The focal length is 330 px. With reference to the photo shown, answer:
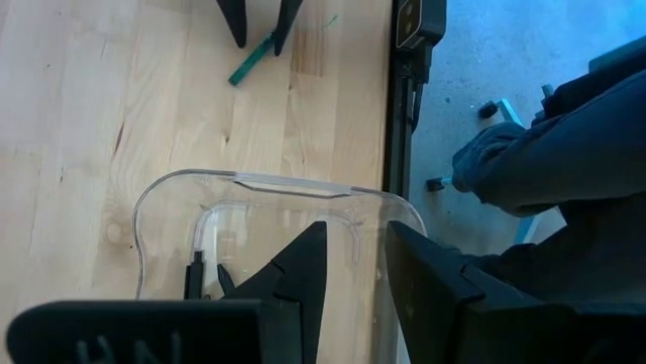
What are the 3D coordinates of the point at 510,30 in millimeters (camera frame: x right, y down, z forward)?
(754, -631, 1324)

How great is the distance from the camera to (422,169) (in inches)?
46.10

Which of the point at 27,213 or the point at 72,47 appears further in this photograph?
the point at 72,47

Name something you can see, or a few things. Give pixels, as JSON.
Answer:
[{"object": "clear bin", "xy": [261, 187]}]

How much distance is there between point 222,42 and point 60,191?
18.6 centimetres

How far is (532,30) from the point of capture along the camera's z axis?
1.349 m

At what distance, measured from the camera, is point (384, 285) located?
309mm

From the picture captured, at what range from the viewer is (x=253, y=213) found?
289 mm

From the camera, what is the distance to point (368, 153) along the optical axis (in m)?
0.318

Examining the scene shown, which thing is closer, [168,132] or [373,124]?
[168,132]

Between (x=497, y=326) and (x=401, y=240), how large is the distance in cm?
4.2

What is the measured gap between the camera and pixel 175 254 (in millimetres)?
273

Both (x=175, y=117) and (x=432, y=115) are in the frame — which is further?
(x=432, y=115)

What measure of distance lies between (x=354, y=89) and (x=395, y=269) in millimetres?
259

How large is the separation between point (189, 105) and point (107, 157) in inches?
3.13

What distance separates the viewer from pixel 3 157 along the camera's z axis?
25.7 centimetres

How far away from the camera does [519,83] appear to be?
1299 mm

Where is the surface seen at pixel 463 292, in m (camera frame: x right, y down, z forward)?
(0.026, 0.020, 0.061)
